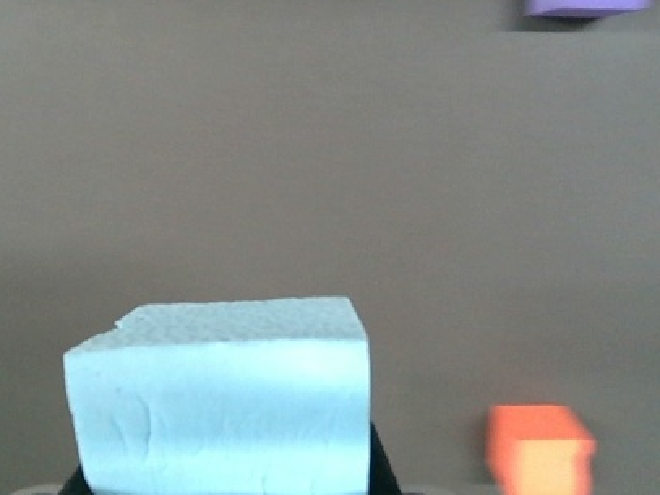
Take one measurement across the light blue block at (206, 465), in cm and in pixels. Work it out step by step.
Actual size ≈ 6.3 cm
Endpoints: (84, 471), (369, 459)
Size in pixels = √((369 - 84)² + (471 - 459)²) = 285 px
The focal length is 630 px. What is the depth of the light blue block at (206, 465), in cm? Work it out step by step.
Depth = focal length · actual size / size in pixels = 630 · 6.3 / 285 = 13.9 cm
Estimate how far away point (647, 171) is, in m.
0.535
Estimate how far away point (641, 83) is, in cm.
51.9
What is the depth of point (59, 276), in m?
0.579
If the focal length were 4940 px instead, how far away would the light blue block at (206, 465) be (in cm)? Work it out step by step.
Depth = focal length · actual size / size in pixels = 4940 · 6.3 / 285 = 109.2 cm
